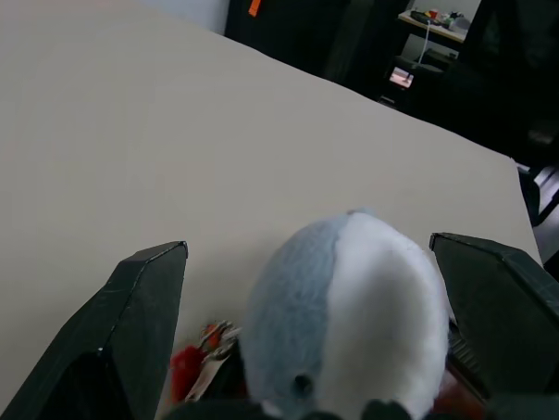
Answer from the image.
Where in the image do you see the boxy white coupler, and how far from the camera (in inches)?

I can't see the boxy white coupler here.

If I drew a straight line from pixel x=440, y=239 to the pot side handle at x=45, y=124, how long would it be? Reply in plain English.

I can't answer that: there isn't a pot side handle in the photo.

